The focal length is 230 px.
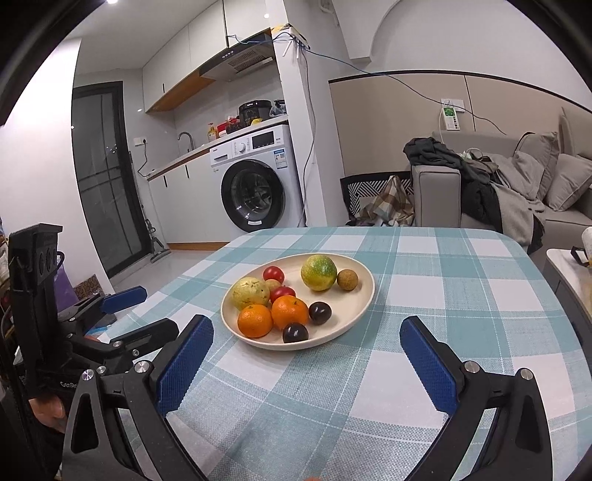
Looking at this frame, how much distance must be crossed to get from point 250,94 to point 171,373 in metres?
2.271

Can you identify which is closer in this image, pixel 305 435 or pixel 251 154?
pixel 305 435

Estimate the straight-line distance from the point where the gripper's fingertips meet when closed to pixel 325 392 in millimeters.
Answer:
90

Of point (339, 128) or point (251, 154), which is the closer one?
point (251, 154)

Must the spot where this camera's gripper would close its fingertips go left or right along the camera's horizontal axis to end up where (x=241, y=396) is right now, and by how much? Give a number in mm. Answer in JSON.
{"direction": "left", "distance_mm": 61}

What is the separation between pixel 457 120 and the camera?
1.115 metres

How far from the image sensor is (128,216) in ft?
6.043

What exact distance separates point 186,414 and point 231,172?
1.435 metres

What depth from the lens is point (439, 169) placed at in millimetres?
766

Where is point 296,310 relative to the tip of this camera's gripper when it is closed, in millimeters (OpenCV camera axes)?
(-12, 19, 101)

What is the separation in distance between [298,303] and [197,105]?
105.54 inches

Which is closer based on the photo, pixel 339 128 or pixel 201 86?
pixel 339 128

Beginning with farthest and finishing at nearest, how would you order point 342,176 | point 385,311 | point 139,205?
1. point 139,205
2. point 342,176
3. point 385,311

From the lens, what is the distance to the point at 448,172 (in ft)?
2.418

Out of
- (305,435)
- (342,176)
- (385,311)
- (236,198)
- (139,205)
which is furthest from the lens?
(139,205)

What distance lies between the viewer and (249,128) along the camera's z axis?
1.244 metres

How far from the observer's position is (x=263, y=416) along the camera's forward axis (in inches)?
5.99

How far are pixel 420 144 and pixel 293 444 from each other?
1.134 metres

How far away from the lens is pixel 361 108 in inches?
55.31

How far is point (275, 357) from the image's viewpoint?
0.708 feet

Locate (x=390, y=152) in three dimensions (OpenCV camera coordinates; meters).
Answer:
(0.624, -0.771, 1.486)

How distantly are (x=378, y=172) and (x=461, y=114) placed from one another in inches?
32.78

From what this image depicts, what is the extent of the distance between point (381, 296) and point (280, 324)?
133 millimetres

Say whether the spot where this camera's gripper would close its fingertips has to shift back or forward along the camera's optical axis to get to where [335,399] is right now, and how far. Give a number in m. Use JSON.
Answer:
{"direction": "forward", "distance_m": 0.031}

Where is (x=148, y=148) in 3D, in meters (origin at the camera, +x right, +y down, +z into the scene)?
(-1.798, -1.221, 1.895)

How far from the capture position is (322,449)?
0.119 metres

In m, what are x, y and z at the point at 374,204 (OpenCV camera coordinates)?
(0.477, -0.365, 1.530)
